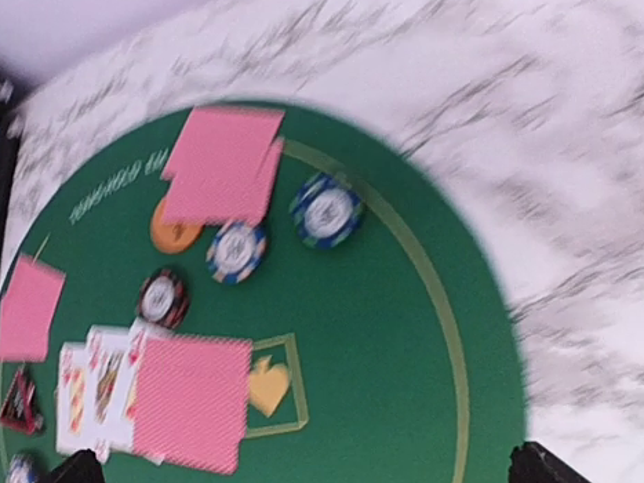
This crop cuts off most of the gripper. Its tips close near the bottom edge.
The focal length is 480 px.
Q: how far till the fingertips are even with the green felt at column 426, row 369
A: ~13.5 cm
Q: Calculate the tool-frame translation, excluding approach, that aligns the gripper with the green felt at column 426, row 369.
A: 6.8 cm to the right; 8.9 cm down
